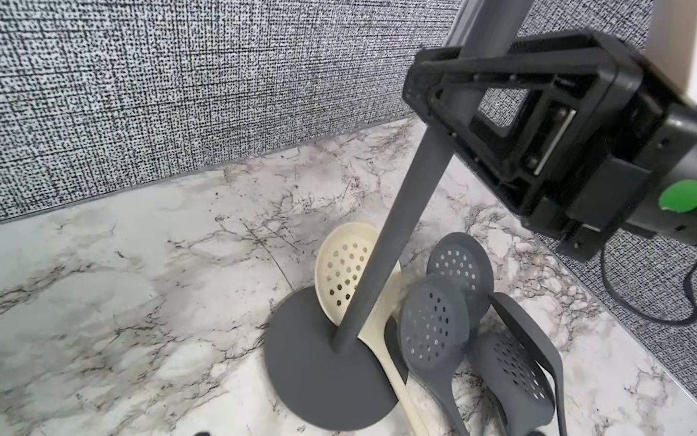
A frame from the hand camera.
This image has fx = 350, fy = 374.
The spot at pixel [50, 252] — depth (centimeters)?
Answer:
Approximately 30.2 cm.
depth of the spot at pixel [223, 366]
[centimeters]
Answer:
Looks like 28.8 cm.
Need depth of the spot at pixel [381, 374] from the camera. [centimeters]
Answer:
I'd estimate 32.4 cm.
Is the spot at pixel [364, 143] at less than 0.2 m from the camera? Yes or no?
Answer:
no
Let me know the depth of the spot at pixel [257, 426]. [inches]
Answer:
About 10.6 in.
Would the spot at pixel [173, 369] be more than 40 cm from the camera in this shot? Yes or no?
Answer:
no
